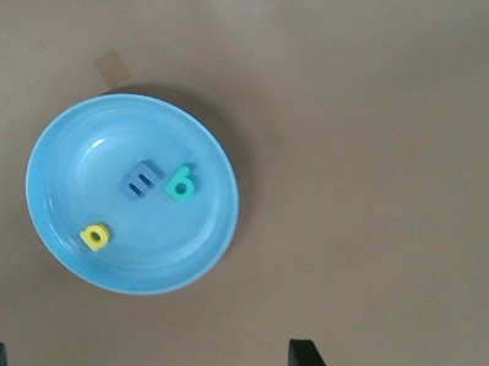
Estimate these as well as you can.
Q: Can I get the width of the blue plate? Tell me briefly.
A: Close to 19.6 cm.
